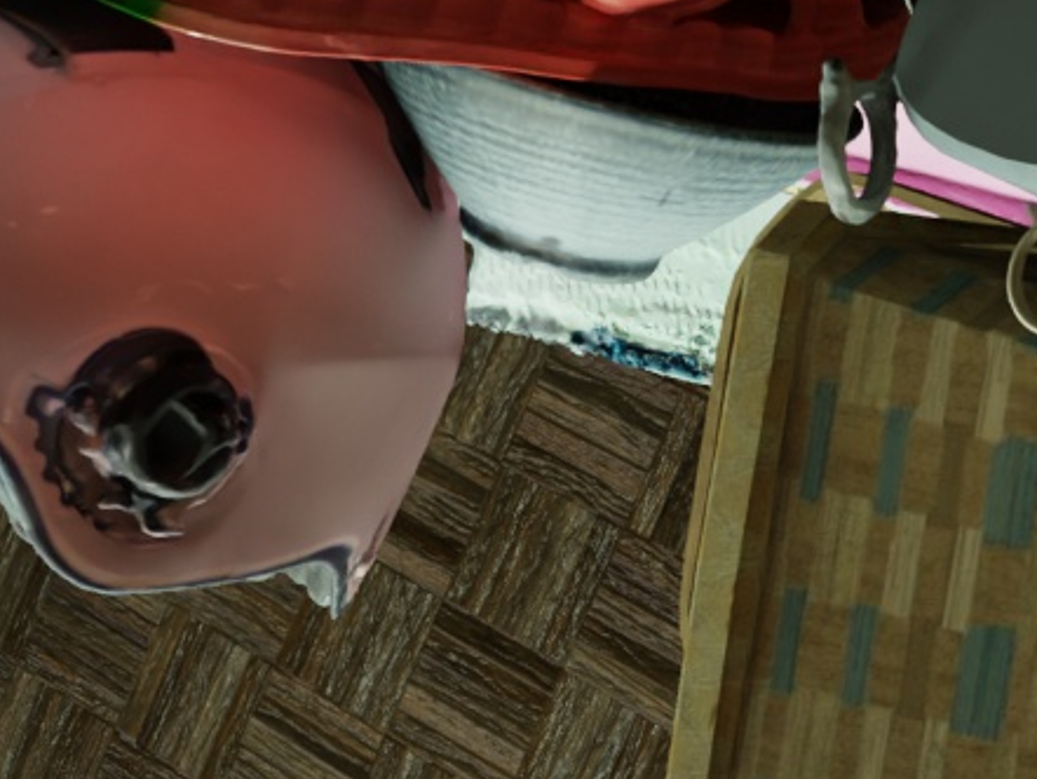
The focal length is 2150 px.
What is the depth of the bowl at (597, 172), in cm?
56.1
